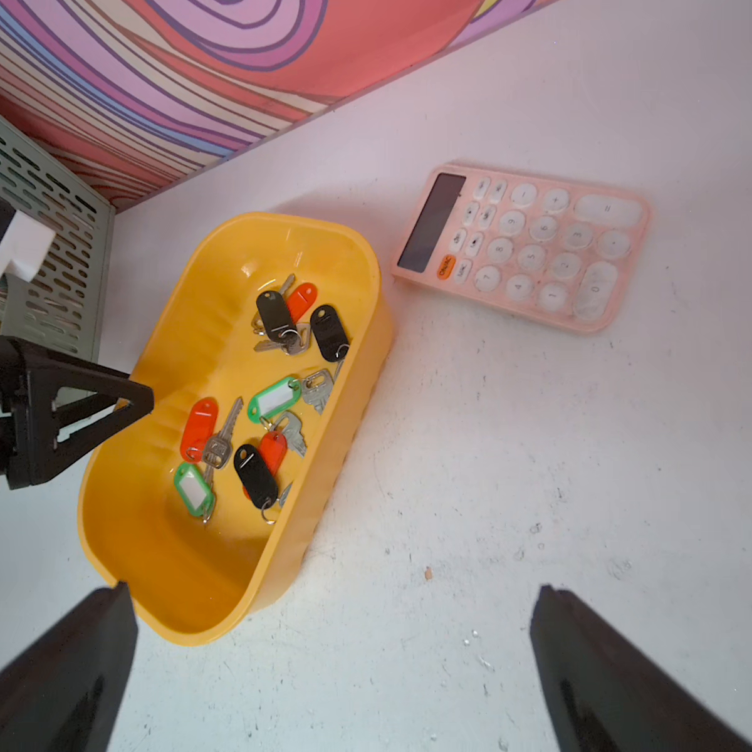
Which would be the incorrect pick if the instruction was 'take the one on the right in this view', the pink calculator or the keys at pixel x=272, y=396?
the keys
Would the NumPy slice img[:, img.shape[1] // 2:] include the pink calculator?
yes
